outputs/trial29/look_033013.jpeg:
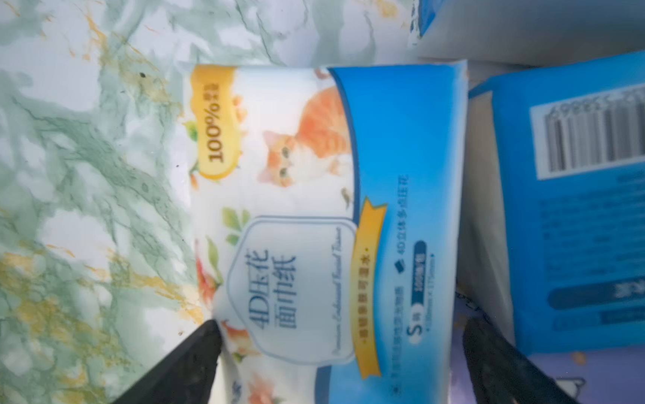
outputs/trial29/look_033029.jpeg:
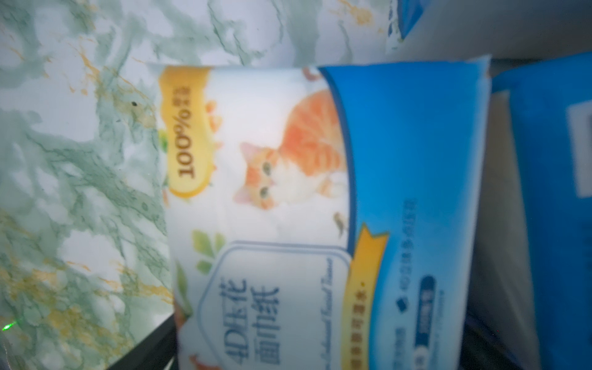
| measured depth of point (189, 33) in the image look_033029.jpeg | 11.6 centimetres |
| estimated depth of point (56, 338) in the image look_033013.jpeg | 18.1 centimetres |
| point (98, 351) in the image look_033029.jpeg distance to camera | 15.6 centimetres |
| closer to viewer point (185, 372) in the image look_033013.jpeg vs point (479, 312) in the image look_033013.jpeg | point (185, 372) in the image look_033013.jpeg |
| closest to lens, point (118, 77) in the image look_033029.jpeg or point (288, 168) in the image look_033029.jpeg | point (288, 168) in the image look_033029.jpeg |
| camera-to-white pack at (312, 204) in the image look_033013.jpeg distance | 7.6 centimetres |
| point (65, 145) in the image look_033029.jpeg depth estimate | 13.3 centimetres |
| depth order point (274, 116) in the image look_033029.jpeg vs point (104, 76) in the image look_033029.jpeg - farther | point (104, 76) in the image look_033029.jpeg |
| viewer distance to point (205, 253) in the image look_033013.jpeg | 8.6 centimetres |
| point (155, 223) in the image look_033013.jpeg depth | 16.0 centimetres |
